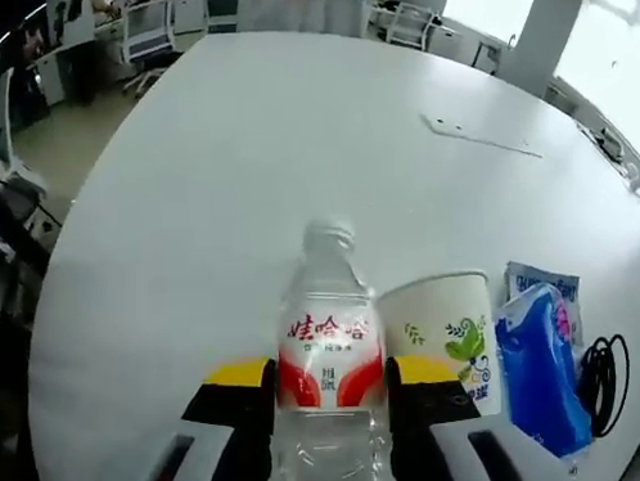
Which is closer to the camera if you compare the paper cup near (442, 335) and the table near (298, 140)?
the paper cup

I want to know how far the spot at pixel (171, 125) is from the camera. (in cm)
28.4 cm

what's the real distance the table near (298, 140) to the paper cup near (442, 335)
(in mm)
241 mm

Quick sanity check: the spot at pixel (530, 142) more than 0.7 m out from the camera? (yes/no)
no

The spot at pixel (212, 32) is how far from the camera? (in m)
1.795 m

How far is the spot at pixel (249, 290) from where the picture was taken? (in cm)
17.5 cm

